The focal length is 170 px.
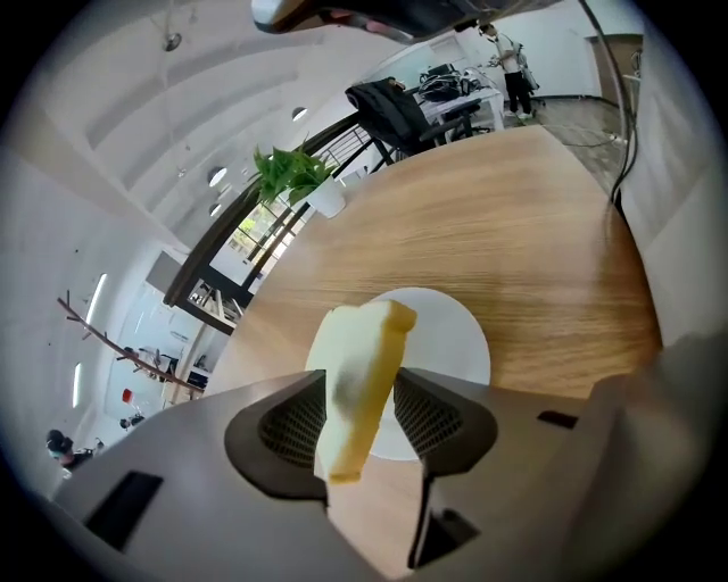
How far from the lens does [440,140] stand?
2.108 ft

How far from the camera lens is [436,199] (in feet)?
0.849

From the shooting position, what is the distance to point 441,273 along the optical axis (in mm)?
182

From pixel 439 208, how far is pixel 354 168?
685.4cm

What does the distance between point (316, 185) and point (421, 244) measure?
363 millimetres

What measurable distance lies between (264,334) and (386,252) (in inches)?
12.55

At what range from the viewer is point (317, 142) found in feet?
2.386

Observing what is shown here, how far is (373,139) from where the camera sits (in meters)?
0.972

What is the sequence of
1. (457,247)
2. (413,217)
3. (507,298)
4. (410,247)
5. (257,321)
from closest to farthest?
1. (507,298)
2. (457,247)
3. (410,247)
4. (413,217)
5. (257,321)

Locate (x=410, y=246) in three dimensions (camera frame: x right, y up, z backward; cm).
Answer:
(6.7, 6.1, -23.6)

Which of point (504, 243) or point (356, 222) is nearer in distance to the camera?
point (504, 243)

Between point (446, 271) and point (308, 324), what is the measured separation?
0.223 metres

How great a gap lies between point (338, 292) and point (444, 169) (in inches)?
13.04

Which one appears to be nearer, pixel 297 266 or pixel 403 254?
pixel 403 254

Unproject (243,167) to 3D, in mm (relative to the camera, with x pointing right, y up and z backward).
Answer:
(-4138, 4224, -4520)

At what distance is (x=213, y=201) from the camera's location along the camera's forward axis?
14.713 feet

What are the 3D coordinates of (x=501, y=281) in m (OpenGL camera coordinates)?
(0.130, 0.007, -0.136)

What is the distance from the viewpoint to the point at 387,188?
39.6 centimetres

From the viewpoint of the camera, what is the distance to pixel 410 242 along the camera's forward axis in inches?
9.44

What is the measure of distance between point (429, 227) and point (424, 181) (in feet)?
0.533

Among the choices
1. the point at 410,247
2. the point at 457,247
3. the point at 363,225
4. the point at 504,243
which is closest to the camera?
the point at 504,243

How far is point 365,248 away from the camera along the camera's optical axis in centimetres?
29.9
